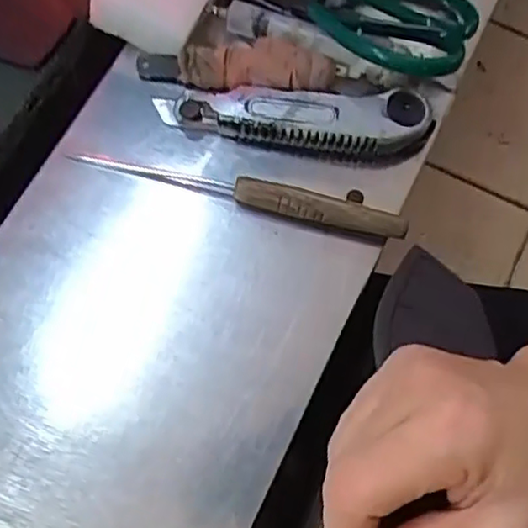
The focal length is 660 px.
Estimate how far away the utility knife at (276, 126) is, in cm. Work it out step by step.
Opposite edges: (162, 121), (435, 121)
True size parallel to the image plane ~ 16.8 cm
Size in the image = 435 - 162 = 273 px
Depth = focal length * true size / size in the image = 660 * 16.8 / 273 = 40.6 cm
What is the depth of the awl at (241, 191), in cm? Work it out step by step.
Opposite edges: (77, 154), (407, 230)
True size parallel to the image plane ~ 19.7 cm
Size in the image = sqrt((407 - 77)**2 + (230 - 154)**2) = 339 px
Depth = focal length * true size / size in the image = 660 * 19.7 / 339 = 38.4 cm
